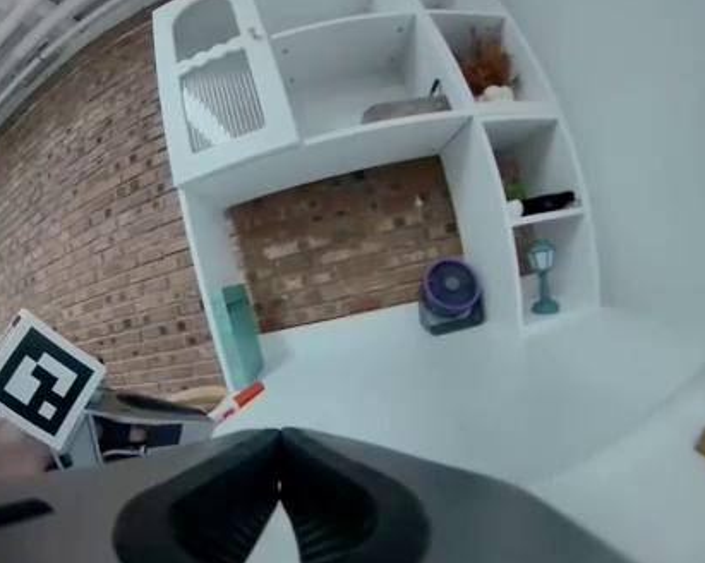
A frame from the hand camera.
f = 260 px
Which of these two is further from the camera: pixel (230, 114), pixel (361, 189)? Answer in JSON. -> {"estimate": "pixel (361, 189)"}
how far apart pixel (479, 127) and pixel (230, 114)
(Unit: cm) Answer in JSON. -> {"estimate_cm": 56.2}
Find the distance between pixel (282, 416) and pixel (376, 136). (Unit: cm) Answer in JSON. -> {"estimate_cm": 61.7}
